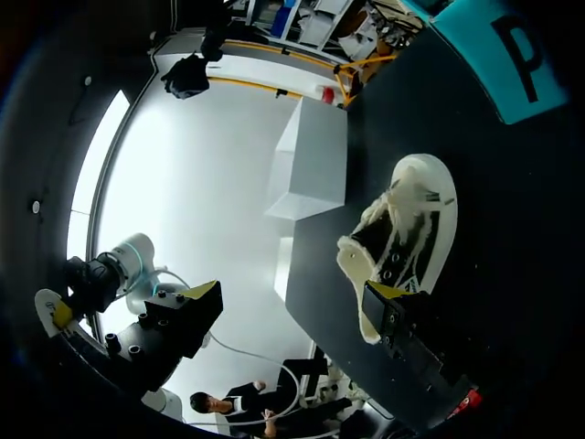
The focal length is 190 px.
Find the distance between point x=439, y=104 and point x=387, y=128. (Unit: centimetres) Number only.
13
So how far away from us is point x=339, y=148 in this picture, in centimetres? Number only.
47
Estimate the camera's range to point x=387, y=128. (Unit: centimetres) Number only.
32
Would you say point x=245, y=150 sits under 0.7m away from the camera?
no
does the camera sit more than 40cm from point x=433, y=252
no
